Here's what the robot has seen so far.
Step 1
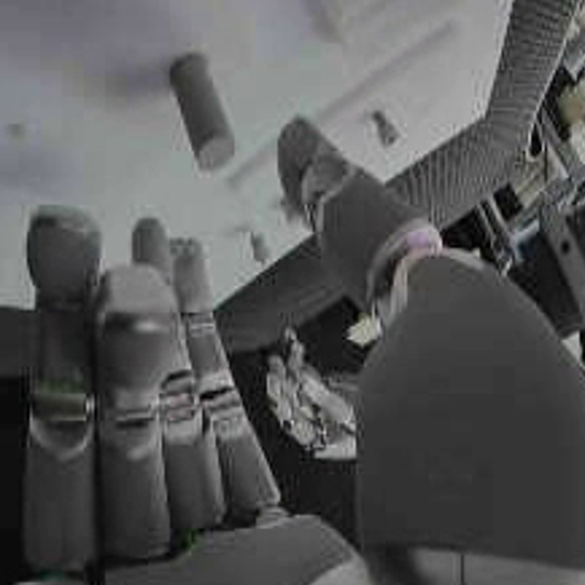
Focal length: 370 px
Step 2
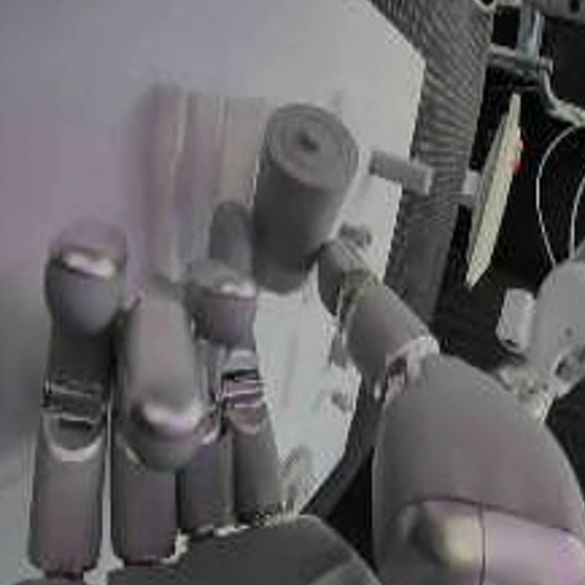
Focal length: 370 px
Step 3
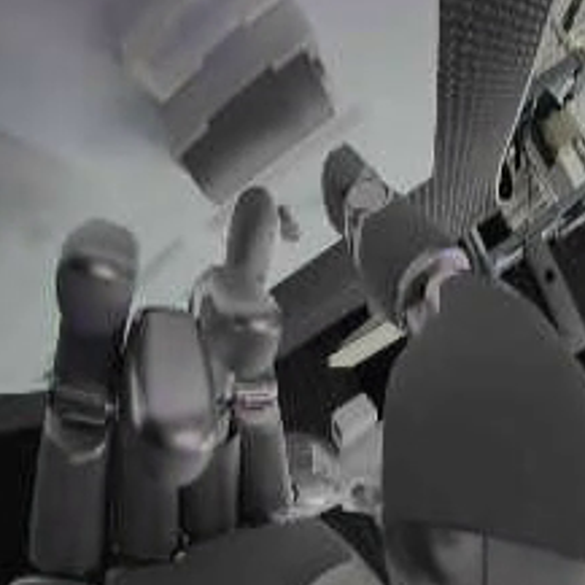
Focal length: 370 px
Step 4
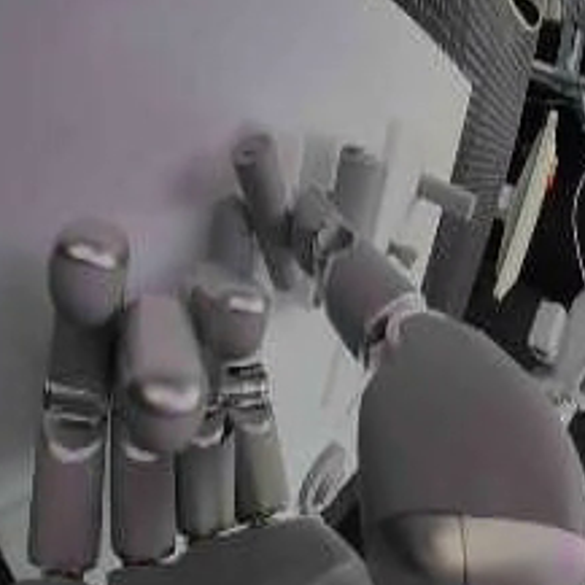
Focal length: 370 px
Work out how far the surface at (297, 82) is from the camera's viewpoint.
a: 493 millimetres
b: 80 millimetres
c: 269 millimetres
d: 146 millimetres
d
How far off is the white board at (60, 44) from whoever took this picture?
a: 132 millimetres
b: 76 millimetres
b
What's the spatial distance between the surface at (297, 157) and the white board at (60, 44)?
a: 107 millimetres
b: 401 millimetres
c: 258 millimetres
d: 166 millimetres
a
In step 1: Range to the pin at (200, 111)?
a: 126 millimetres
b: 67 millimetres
a
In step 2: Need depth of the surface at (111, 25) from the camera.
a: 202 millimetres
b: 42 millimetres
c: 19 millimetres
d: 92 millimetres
d
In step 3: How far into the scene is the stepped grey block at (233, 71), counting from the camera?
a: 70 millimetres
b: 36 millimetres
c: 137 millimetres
c
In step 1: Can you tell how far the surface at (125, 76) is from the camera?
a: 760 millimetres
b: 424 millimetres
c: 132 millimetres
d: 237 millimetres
c
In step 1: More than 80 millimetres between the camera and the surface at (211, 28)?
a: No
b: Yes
b
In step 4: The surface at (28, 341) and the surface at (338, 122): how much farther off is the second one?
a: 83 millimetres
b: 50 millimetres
a
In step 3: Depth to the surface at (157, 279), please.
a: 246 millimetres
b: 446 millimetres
a
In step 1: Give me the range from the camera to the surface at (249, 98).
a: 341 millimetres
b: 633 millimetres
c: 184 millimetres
c
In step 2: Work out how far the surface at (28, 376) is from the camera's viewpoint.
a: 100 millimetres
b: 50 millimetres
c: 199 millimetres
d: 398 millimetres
a
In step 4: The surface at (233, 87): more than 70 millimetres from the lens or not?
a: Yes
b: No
a
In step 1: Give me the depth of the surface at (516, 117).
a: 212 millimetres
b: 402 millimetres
b
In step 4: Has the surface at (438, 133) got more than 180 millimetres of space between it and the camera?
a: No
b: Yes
b
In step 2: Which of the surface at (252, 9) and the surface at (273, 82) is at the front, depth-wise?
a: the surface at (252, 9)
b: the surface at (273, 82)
a
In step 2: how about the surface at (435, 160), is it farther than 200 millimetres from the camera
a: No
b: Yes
b
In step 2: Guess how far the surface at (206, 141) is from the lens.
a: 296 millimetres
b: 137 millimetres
b
